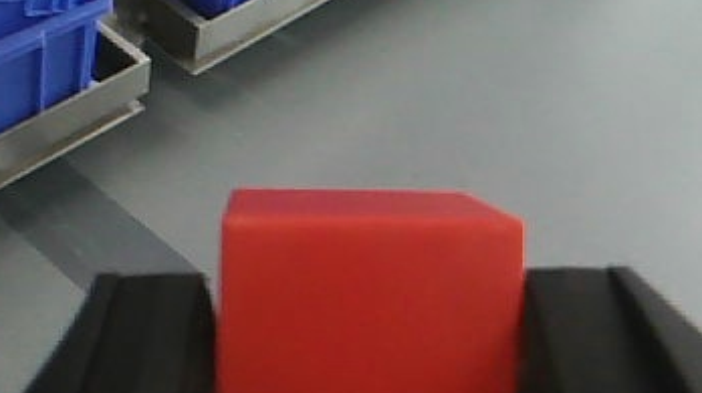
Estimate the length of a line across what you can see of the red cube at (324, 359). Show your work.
Physical size: about 3.2 cm
Edge pixels: (219, 358), (517, 362)
Size in pixels = sqrt((517 - 219)^2 + (362 - 358)^2) = 298 px
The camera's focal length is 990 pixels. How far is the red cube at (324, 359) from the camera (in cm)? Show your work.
Distance = focal length * physical size / size in pixels = 990 * 3.2 / 298 = 10.6 cm
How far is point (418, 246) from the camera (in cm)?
10.5
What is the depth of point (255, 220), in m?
0.10
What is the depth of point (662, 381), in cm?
9.1
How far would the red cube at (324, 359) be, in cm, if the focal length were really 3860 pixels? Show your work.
Distance = focal length * physical size / size in pixels = 3860 * 3.2 / 298 = 41.4 cm
